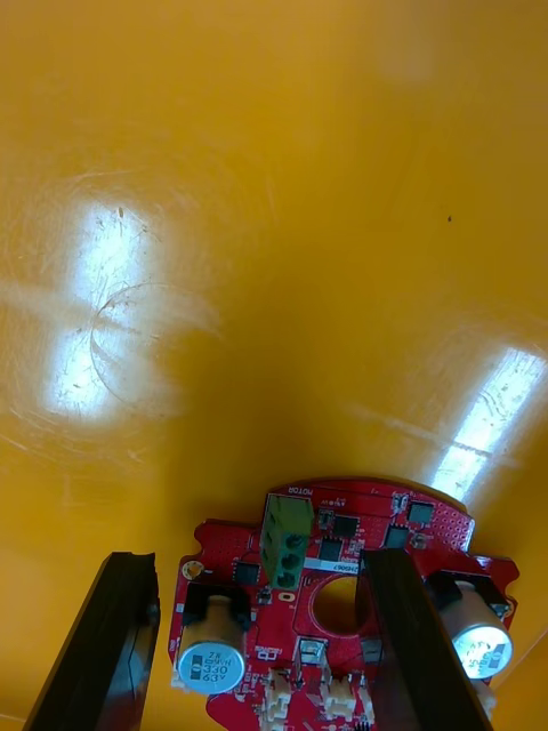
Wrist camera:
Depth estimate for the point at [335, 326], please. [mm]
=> Its depth is about 97 millimetres.
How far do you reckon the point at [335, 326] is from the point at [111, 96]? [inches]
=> The distance is about 2.4 inches.
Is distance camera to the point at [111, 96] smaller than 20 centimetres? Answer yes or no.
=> yes
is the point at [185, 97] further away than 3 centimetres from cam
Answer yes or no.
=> yes
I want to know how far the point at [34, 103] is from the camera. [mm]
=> I'd say 82 millimetres.
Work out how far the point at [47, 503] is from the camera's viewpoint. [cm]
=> Maybe 11.7 centimetres.
